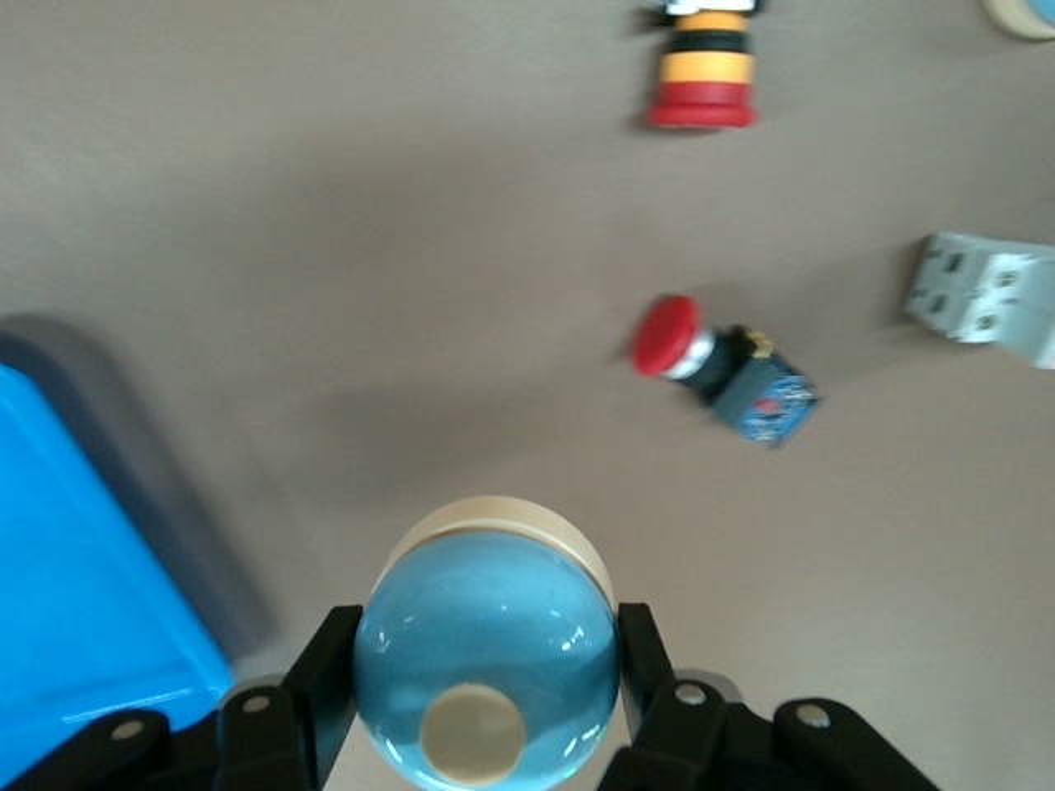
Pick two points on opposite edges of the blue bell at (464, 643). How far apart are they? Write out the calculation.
True span ≈ 5.5 cm
Edge pixels: (355, 643), (617, 643)
Span in the image = 617 - 355 = 262 px
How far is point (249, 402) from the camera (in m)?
0.302
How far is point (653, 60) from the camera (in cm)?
24.3
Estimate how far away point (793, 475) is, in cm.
32.9
